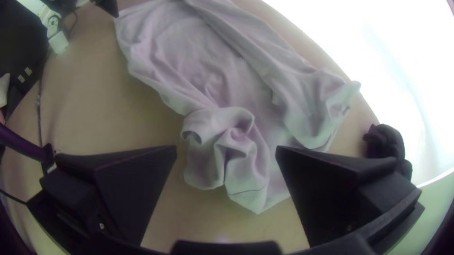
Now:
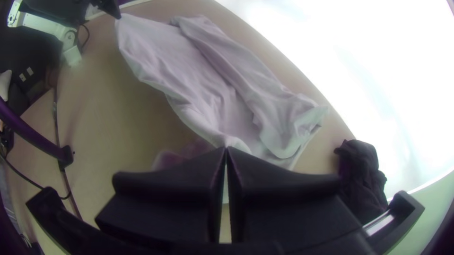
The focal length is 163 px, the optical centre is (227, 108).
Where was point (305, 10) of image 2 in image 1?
out of view
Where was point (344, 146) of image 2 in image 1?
[373, 132]
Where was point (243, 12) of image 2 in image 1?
out of view
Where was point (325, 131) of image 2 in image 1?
[351, 115]
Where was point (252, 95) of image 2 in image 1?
[270, 69]
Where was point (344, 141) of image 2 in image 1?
[372, 126]
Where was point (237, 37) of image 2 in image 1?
[244, 8]
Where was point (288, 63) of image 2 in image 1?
[304, 37]
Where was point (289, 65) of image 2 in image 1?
[306, 39]
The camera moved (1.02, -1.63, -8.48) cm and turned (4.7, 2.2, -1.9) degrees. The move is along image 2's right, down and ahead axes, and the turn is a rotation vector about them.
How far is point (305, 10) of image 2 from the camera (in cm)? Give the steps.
Match in image 1: out of view, so can't triangulate
Depth by eye ≈ 50.2 cm
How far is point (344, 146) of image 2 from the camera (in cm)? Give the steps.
Match in image 1: (373, 132)
Lens distortion: too large to triangulate
Depth by eye ≈ 35.3 cm
